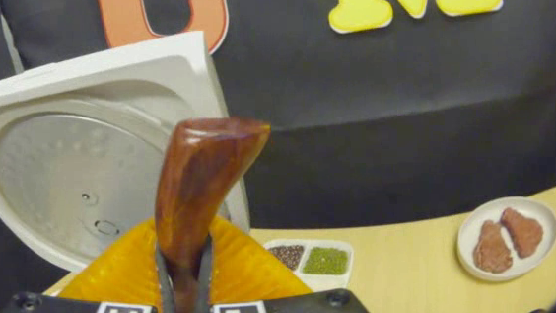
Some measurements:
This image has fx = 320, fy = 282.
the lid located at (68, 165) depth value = 0.188 m
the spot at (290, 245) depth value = 0.547 m
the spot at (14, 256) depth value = 0.654 m
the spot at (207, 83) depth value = 0.141 m
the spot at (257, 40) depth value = 0.515 m
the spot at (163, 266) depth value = 0.103 m
